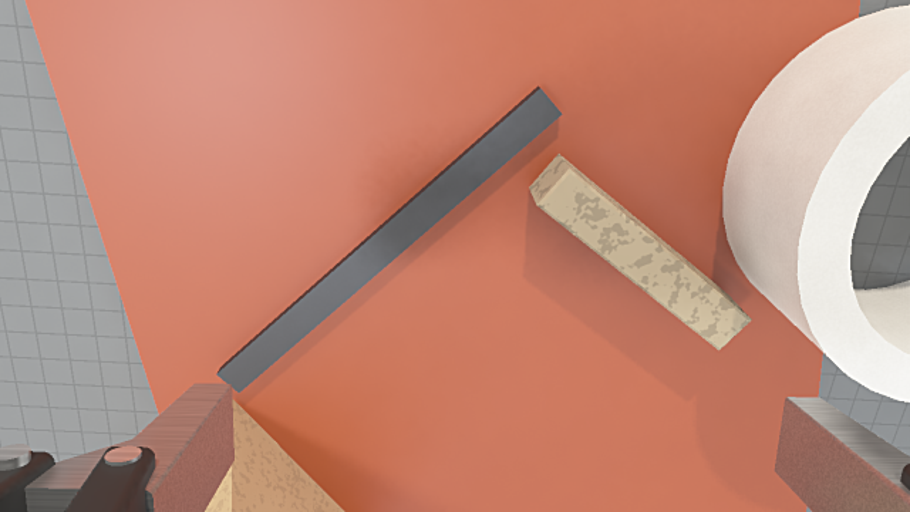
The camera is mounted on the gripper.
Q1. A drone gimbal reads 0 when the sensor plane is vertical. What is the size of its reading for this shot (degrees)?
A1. 68

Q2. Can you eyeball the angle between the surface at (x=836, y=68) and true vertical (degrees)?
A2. 0

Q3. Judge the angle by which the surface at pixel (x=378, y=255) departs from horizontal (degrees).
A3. 0

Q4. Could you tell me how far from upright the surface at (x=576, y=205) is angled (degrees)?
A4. 90

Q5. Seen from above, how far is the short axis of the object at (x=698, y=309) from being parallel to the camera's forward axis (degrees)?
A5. 39

